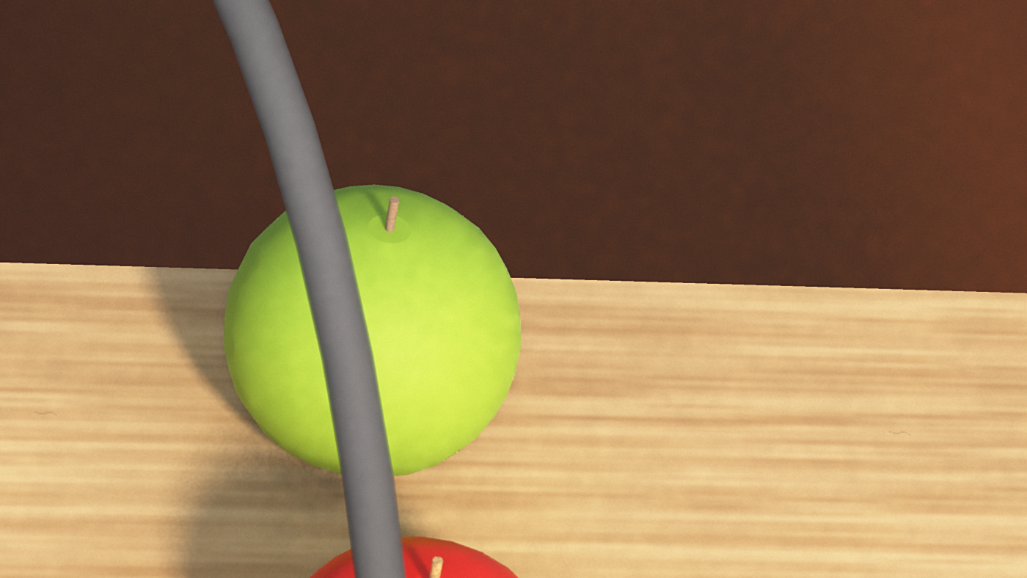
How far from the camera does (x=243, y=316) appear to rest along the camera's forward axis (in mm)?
1039

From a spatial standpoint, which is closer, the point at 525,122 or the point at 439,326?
the point at 439,326

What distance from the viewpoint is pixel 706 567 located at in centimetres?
106.6

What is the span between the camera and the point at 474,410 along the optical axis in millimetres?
1042

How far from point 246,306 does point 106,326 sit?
2.99 inches

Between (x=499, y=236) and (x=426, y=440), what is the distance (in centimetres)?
128.1

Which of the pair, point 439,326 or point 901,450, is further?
point 901,450

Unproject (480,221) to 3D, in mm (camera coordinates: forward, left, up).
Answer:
(2324, 19, 40)

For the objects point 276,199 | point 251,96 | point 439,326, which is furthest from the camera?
point 276,199

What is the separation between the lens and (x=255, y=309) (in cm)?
103.6

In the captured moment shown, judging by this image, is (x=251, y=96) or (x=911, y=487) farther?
(x=911, y=487)

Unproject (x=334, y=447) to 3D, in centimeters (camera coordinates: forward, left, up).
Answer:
(103.7, 4.7, -4.2)

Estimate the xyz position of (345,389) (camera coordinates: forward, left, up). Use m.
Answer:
(0.579, 0.025, -0.015)

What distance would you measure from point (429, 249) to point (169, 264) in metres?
1.233

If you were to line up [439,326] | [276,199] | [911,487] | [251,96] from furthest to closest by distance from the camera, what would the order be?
[276,199]
[911,487]
[439,326]
[251,96]

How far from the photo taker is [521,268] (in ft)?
7.541

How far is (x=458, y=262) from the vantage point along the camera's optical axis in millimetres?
1037

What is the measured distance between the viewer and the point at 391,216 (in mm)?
1032

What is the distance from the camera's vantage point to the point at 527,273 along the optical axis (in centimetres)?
229.6

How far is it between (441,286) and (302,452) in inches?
2.36

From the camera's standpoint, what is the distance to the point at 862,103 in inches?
96.87

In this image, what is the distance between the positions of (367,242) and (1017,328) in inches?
8.88

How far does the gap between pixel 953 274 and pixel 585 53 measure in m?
0.278
